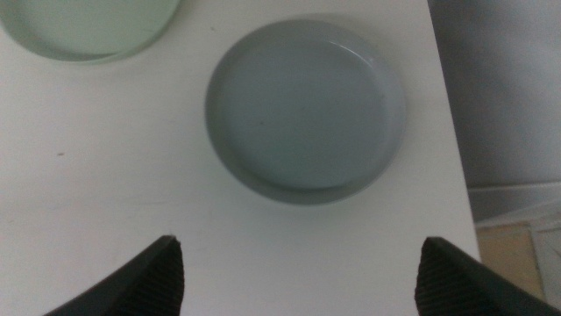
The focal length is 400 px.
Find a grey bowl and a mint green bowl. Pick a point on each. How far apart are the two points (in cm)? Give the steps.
Grey bowl: at (306, 111), depth ~ 39.2 cm
Mint green bowl: at (88, 25), depth ~ 41.2 cm
Offset across the image ~ 24.2 cm
Depth offset = 41.2 - 39.2 = 2.0 cm
Straight-line distance = sqrt(offset across the image**2 + depth offset**2) = sqrt(24.2**2 + 2.0**2) = 24.3 cm
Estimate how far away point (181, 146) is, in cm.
37.8
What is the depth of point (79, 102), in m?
0.387
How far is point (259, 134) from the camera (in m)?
0.382
